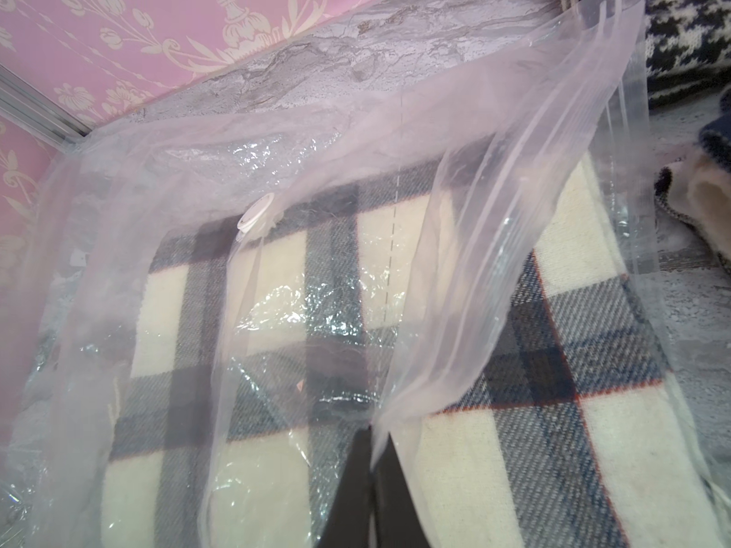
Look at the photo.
Tell me which of the spot at <353, 26> and the spot at <615, 394> sits nearer to the lens. Reply in plain English.
Answer: Between the spot at <353, 26> and the spot at <615, 394>, the one closer to the camera is the spot at <615, 394>.
how far between the spot at <555, 296> and the spot at <200, 203>
Reply in plain English.
Answer: The actual distance between the spot at <555, 296> and the spot at <200, 203> is close to 343 mm.
What's the distance from my viewpoint to the spot at <182, 42>? Reply in plain English.
Answer: Looking through the camera, the spot at <182, 42> is about 403 mm away.
Estimate how far from the lens the spot at <278, 112> is. Reply in plain English.
Answer: From the look of it, the spot at <278, 112> is 347 mm from the camera.
Along the optical axis, what's the offset from the spot at <186, 478> to the spot at <200, 203>? Reply in plain English.
Answer: Behind the spot at <186, 478>, at a greater camera distance, sits the spot at <200, 203>, by 97 mm.
Could you estimate how far the spot at <555, 296> is from the camera? Reply in plain English.
Answer: The camera sees the spot at <555, 296> at a depth of 179 mm.
